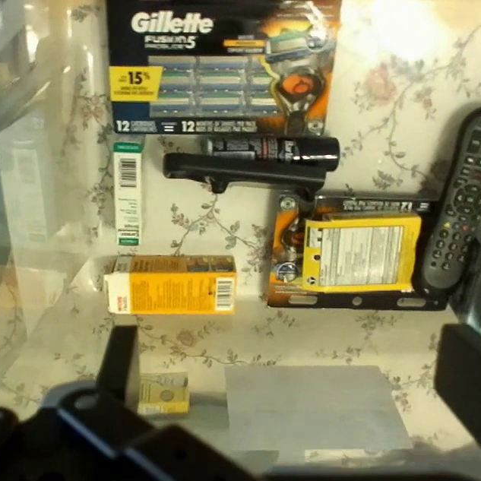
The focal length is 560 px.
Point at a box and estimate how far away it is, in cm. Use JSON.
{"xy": [222, 65], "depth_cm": 50.9}
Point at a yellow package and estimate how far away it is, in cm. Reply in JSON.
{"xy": [360, 245], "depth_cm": 57.1}
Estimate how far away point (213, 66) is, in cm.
50.8
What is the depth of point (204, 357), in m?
0.665
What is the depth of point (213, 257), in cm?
60.9
